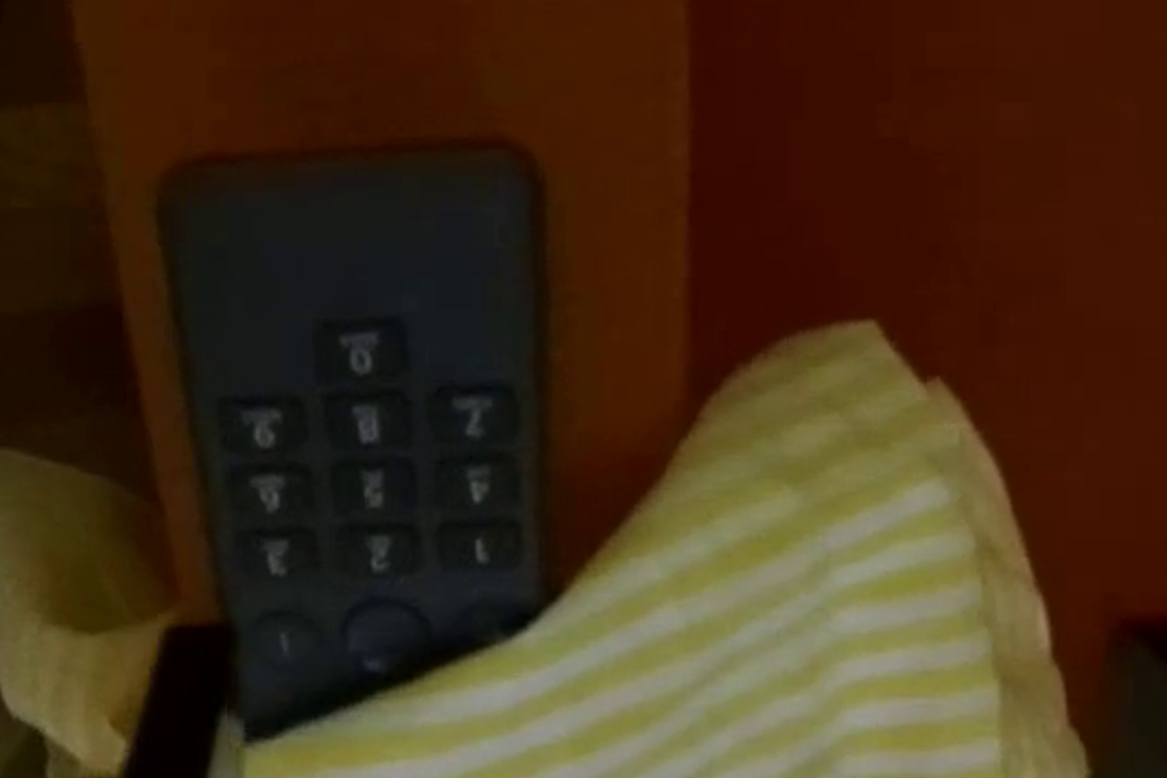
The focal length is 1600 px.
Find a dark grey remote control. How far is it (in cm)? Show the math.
Pixel: (352, 258)
Opposite edges: (196, 454), (538, 401)
Size in pixels = sqrt((538 - 196)^2 + (454 - 401)^2) = 346 px
True size ≈ 4.4 cm
Distance = focal length * true size / size in pixels = 1600 * 4.4 / 346 = 20.3 cm
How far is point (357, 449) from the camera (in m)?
0.20
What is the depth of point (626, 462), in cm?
22.9
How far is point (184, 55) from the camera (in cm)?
21.0
